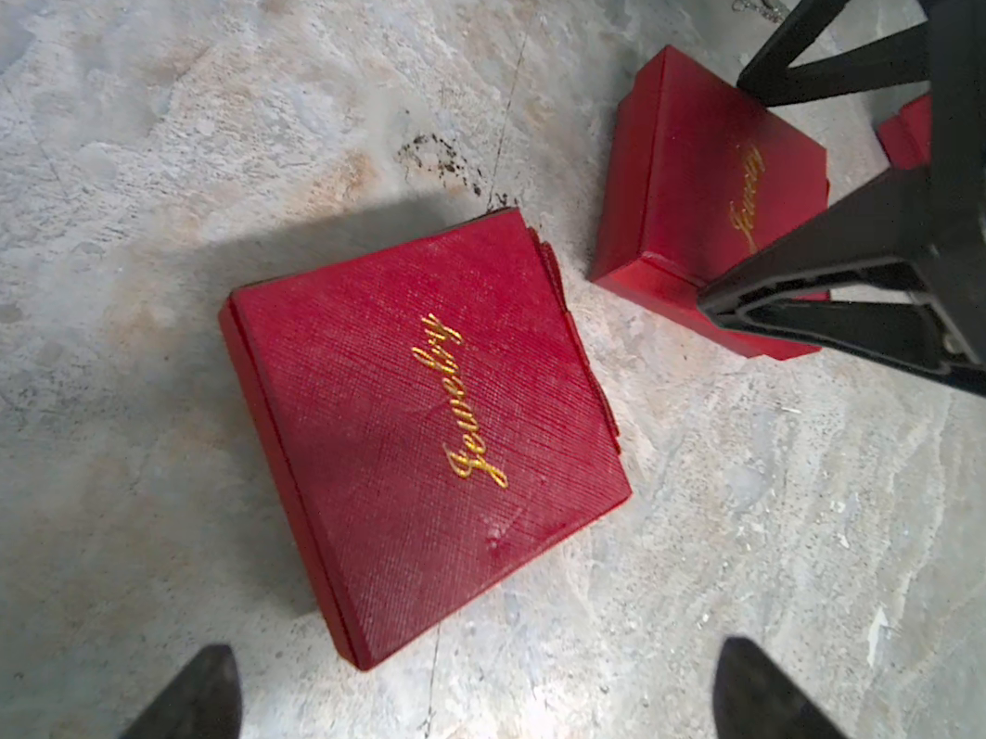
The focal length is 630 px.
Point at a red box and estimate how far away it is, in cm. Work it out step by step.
Pixel: (428, 409)
Endpoints: (277, 488), (592, 374)
Size in the image = √((592 - 277)² + (488 - 374)²) = 335 px
Physical size ≈ 8.8 cm
Distance from the camera = focal length · physical size / size in the image = 630 · 8.8 / 335 = 16.5 cm
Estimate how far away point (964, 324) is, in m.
0.146
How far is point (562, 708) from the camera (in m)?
0.188
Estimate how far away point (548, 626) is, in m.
0.193
